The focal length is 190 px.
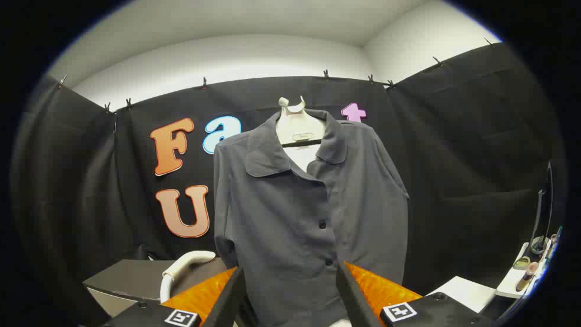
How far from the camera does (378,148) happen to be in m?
0.46

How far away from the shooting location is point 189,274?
43.0 centimetres

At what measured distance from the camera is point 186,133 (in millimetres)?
1041

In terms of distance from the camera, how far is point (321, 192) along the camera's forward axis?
0.40 metres

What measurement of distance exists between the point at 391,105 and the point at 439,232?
112.0 centimetres

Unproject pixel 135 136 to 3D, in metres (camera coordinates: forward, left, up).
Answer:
(0.957, 1.006, 0.255)

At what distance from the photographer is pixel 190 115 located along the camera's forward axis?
3.496ft

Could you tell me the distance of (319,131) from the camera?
47.2 cm

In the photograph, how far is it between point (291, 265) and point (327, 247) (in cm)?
9.1

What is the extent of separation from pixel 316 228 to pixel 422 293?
4.847 feet

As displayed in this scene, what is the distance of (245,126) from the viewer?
1.10 metres

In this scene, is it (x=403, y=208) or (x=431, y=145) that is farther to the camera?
(x=431, y=145)

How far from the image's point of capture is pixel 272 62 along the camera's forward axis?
4.295ft

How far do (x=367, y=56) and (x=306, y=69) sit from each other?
82.2cm

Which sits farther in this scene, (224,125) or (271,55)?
(271,55)

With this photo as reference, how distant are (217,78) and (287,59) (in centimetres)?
57.8

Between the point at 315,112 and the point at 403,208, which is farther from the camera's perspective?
the point at 315,112

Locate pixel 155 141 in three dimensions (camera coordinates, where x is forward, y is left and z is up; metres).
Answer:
(0.994, 0.842, 0.193)

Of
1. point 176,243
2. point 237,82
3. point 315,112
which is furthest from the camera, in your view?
point 237,82

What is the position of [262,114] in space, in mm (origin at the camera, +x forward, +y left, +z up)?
(1128, 168, 347)

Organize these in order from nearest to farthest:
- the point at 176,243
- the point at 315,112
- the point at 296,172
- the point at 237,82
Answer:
the point at 296,172
the point at 315,112
the point at 176,243
the point at 237,82

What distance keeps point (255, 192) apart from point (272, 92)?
97.5 cm

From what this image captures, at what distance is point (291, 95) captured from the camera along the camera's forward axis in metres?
1.18
